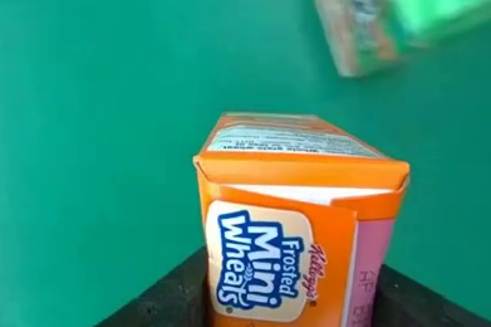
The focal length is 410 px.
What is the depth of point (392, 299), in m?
0.074
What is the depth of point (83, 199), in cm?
27.5
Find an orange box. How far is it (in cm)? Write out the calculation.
Position in the image: (303, 189)
Edges: (209, 264), (381, 264)
Size in the image = 381 - 209 = 172 px
Physical size ~ 3.3 cm
Depth = focal length * physical size / size in the image = 410 * 3.3 / 172 = 7.9 cm
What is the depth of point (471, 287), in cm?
27.0
